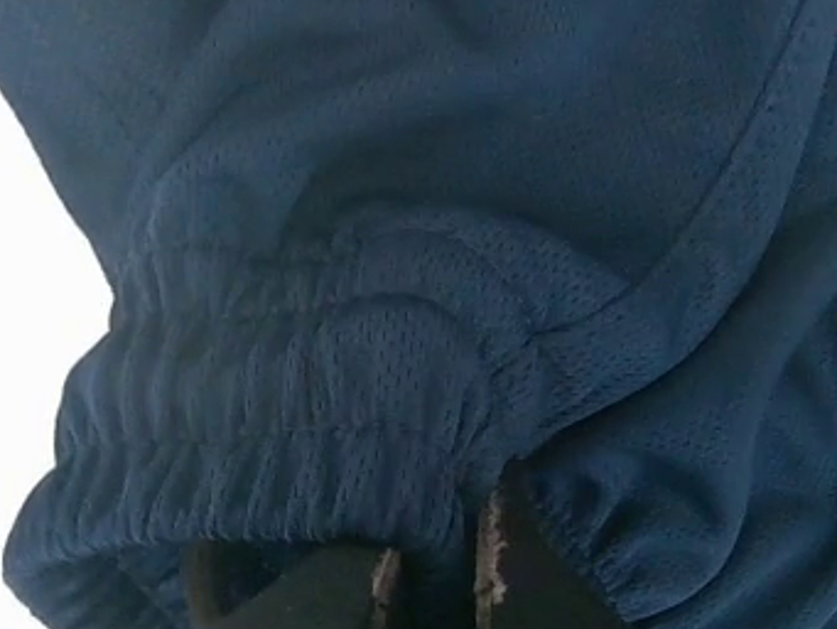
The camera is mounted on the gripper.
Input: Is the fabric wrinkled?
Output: Yes, it is.
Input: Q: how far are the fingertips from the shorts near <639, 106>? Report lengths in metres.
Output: 0.063 m.
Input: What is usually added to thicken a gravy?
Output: Flour or cornstarch.
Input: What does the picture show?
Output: A close-up of a dark blue garment with a gathered elastic band, hanging above dark, worn gripper fingers against a white background.
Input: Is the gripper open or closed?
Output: The gripper looks slightly open, with a narrow gap between its fingers.
